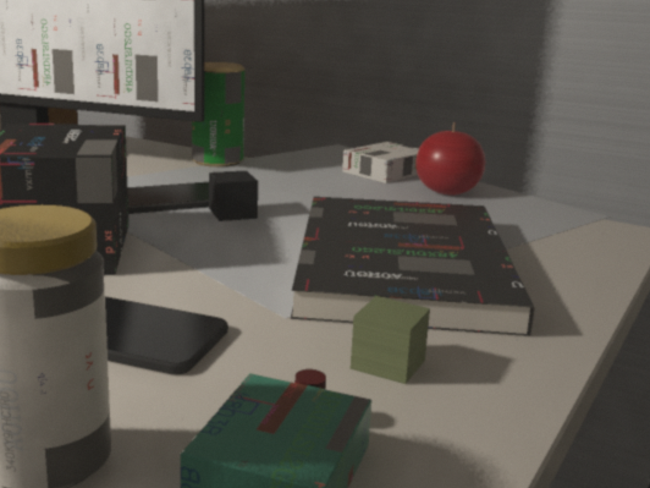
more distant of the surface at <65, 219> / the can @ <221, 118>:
can @ <221, 118>
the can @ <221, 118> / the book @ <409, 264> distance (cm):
42
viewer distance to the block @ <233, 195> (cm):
77
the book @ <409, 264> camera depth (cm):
62
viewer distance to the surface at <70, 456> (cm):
36
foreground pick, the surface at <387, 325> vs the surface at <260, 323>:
surface at <387, 325>
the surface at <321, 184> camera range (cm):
93
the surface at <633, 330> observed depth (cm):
121
